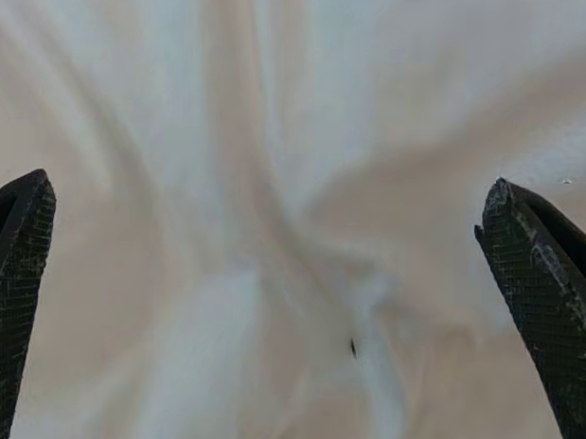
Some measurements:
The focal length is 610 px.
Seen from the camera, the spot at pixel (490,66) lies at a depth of 23 centimetres.
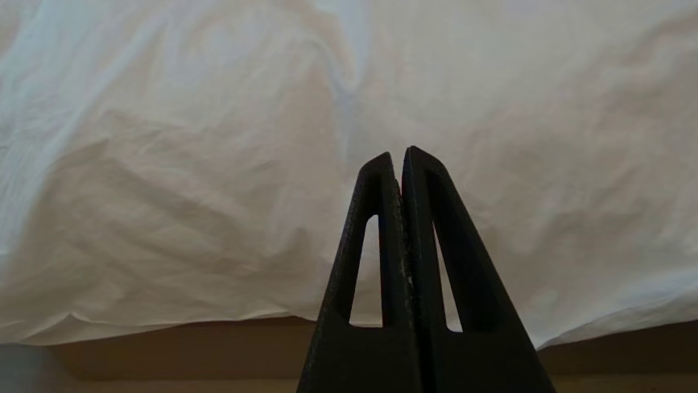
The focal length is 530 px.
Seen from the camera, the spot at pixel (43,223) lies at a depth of 43 centimetres.
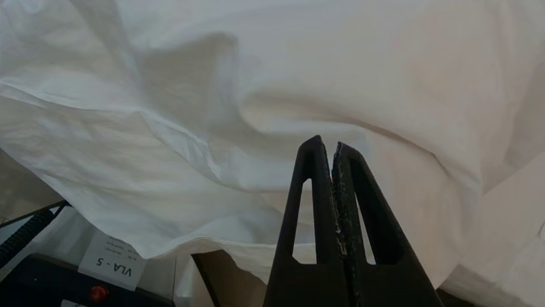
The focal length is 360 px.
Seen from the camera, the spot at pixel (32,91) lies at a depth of 36 centimetres.
